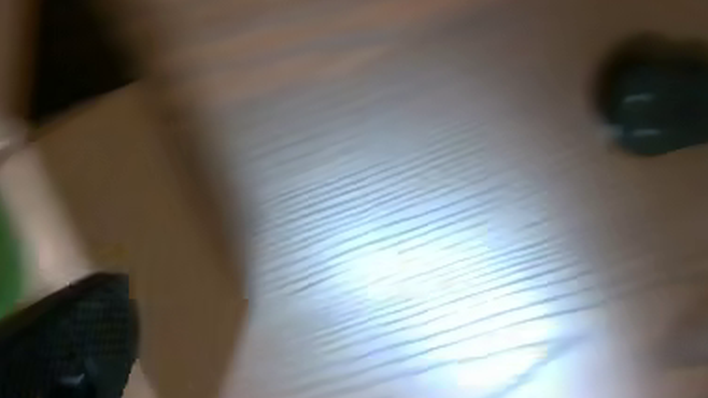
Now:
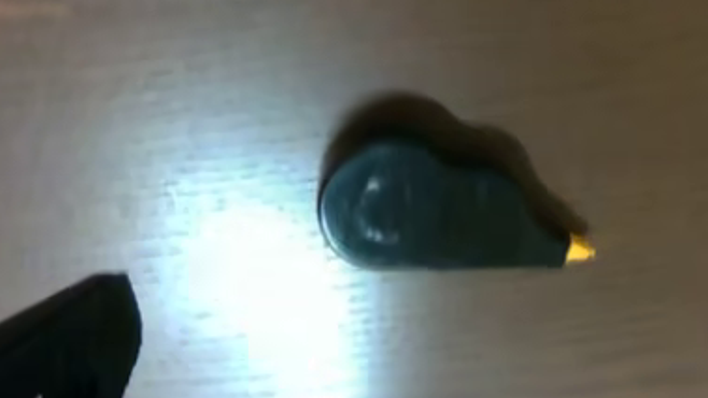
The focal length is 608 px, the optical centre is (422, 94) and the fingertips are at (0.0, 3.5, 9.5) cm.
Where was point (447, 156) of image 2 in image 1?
[675, 68]
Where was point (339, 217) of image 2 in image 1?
[617, 127]
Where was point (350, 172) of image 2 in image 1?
[614, 97]
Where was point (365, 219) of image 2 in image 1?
[632, 125]
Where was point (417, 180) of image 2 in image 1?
[659, 90]
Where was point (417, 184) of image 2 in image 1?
[660, 92]
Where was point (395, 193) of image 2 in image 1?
[648, 102]
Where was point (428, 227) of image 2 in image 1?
[677, 118]
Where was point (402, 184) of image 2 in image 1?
[650, 96]
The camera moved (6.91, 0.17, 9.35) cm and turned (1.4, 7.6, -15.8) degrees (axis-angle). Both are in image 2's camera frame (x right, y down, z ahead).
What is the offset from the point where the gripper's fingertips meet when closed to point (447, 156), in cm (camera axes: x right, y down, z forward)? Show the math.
Match in image 1: (675, 68)
Lens distortion: small
Without the rotation = (675, 68) rotated by (-1.4, -7.6, 15.8) degrees = (582, 140)
Disparity in x = 582 - 447 = 135 px
Pixels from centre = 582 - 422 = 160 px
Depth = (focal length * move right - pixels from centre * move ahead) / disparity = (608 * 6.91 - 160 * 9.35) / 135 = (4201.28 - 1496) / 135 = 2705.28 / 135 = 20.0 cm
Right of the camera = (x - centre x) * depth / focal length = (447 - 422) * 20.0 / 608 = 0.8 cm
Down from the camera = (y - centre y) * depth / focal length = (156 - 94) * 20.0 / 608 = 2.0 cm
From the fingertips = (right, down, depth) - fingertips = (0.8, 2.0, 20.0) - (0.0, 3.5, 9.5) = (0.8, -1.5, 10.5) cm
Between the fingers? no
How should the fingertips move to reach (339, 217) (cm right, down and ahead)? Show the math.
Match in image 1: (617, 127)
Lens distortion: small
Without the rotation = (617, 127) rotated by (-1.4, -7.6, 15.8) degrees = (515, 180)
Disparity in x = 515 - 339 = 176 px
Pixels from centre = 515 - 422 = 93 px
Depth = (focal length * move right - pixels from centre * move ahead) / disparity = (608 * 6.91 - 93 * 9.35) / 176 = (4201.28 - 869.55) / 176 = 3331.73 / 176 = 18.9 cm
Right of the camera = (x - centre x) * depth / focal length = (339 - 422) * 18.9 / 608 = -2.6 cm
Down from the camera = (y - centre y) * depth / focal length = (217 - 94) * 18.9 / 608 = 3.8 cm
From the fingertips = (right, down, depth) - fingertips = (-2.6, 3.8, 18.9) - (0.0, 3.5, 9.5) = (-2.6, 0.3, 9.4) cm
Between the fingers? no
